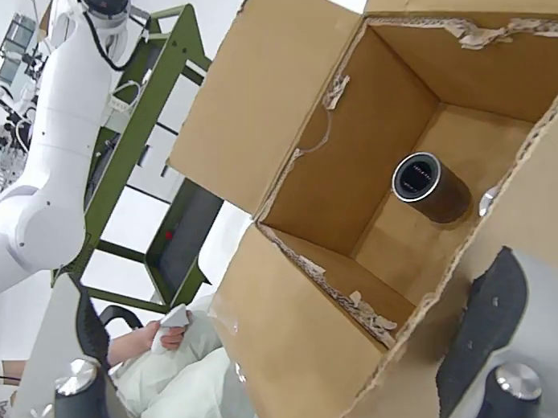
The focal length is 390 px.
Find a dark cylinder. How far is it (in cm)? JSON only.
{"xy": [433, 204], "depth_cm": 37.3}
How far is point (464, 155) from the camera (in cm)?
41.2
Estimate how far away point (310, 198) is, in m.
0.422
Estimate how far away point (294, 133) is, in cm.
38.5
